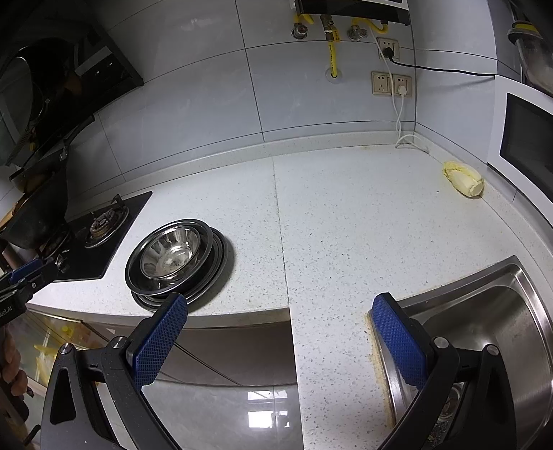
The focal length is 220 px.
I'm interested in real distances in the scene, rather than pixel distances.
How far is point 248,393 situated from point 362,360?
0.841 m

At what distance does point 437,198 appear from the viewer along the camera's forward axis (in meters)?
0.400

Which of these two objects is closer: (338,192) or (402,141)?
(338,192)

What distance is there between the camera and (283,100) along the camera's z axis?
22.98 inches

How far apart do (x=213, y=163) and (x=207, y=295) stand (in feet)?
1.651

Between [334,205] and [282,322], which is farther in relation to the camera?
[334,205]

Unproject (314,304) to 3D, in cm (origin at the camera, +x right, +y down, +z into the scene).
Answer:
(5.1, 10.6, 27.8)

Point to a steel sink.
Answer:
(491,331)

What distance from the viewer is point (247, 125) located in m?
0.630

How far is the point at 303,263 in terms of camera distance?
33.5 cm

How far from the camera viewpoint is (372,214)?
1.301ft

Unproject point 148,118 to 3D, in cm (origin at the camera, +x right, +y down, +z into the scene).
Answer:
(-41.9, -35.2, 57.4)

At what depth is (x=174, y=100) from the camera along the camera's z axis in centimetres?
55.1

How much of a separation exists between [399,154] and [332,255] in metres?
0.475

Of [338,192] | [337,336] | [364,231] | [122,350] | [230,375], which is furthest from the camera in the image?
[230,375]

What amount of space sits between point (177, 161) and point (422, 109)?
2.889ft

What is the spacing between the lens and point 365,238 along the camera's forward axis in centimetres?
35.2

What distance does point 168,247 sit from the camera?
393 mm
